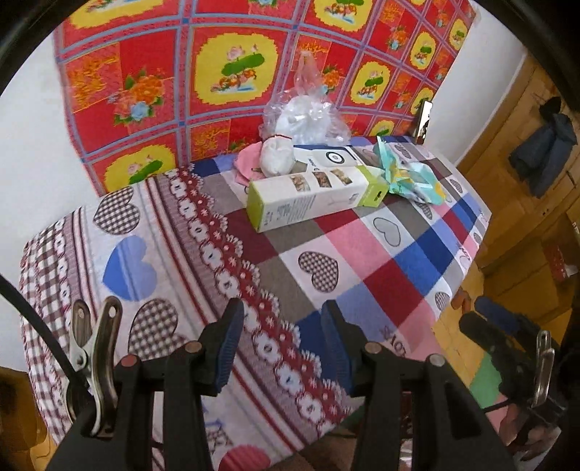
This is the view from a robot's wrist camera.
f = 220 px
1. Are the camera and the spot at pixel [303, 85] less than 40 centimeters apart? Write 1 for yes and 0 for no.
1
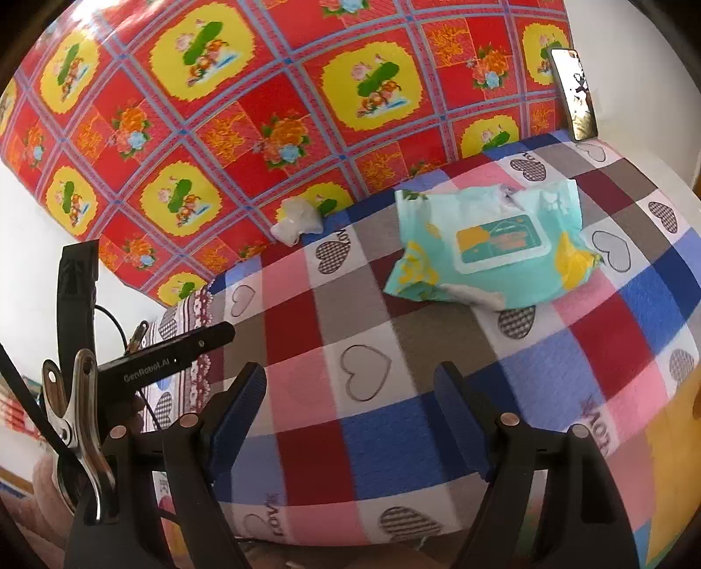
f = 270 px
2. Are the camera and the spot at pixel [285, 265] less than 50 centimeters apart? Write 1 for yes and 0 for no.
1
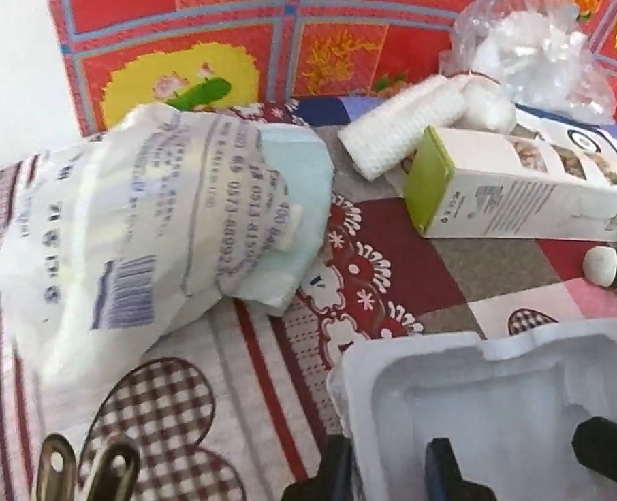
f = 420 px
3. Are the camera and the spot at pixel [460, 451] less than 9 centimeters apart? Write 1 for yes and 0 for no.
0
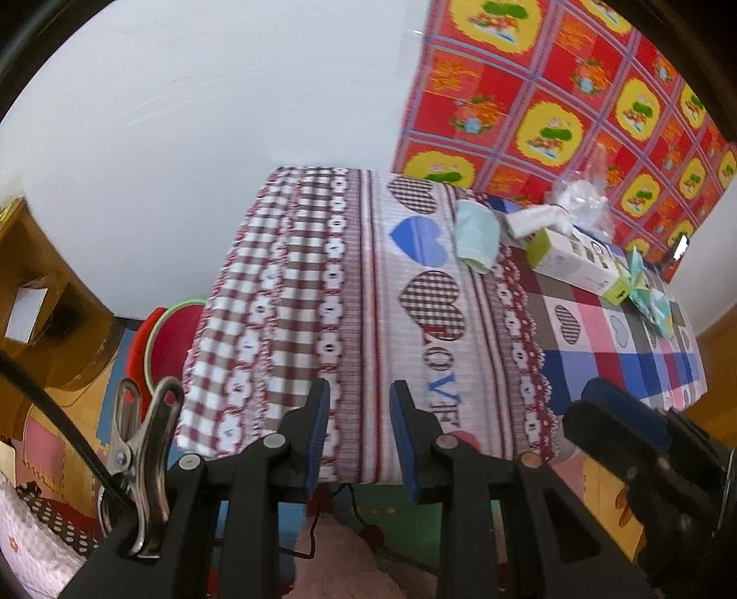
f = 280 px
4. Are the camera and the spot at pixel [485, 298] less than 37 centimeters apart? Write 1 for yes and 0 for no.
1
